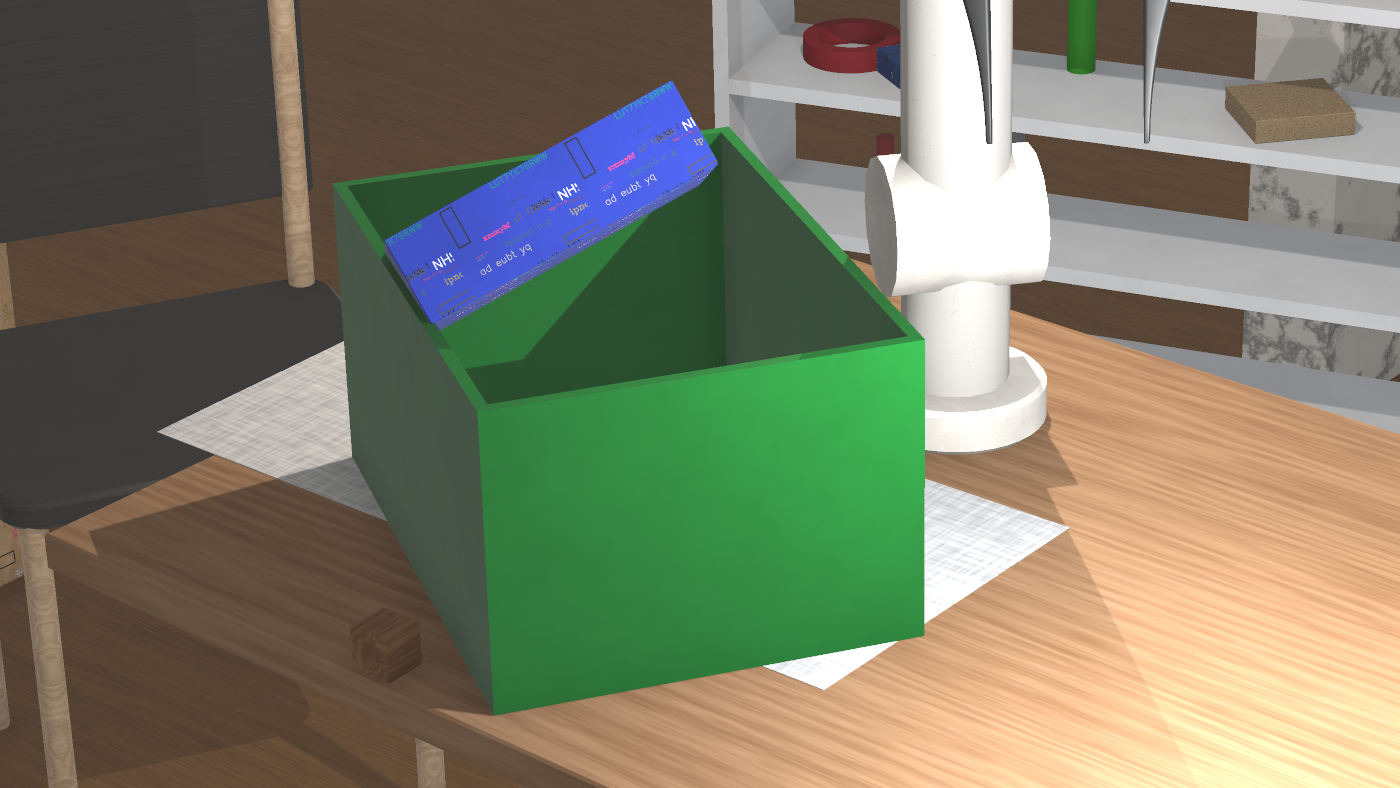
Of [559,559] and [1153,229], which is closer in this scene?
[559,559]

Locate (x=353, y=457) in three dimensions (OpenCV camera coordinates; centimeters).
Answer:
(-25.7, 4.7, 275.5)

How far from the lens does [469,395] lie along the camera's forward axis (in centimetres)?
234.2

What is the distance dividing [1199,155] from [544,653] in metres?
1.54

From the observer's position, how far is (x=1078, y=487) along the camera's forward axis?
268.9 centimetres

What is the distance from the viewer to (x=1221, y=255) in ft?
12.78

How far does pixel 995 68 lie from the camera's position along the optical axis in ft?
8.68

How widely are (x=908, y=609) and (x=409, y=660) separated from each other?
0.34 meters

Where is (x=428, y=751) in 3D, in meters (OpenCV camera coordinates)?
(-0.280, 0.368, 3.822)

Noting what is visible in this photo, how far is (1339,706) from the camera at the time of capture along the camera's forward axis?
7.882ft

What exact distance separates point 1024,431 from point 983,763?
0.46 metres

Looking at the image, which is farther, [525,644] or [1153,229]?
[1153,229]

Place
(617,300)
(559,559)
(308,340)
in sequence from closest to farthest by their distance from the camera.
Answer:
(559,559) → (617,300) → (308,340)

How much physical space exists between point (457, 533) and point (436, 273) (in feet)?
0.56

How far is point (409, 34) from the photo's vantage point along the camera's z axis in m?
6.01

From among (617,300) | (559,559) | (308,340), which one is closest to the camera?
(559,559)

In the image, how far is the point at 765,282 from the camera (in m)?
2.69

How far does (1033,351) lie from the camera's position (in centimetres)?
289.8

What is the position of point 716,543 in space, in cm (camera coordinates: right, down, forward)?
(1.1, 9.7, 241.5)

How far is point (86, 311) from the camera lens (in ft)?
16.59

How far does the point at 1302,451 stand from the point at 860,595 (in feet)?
1.44

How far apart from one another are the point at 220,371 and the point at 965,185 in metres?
1.32

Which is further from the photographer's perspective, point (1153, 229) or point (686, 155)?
point (1153, 229)
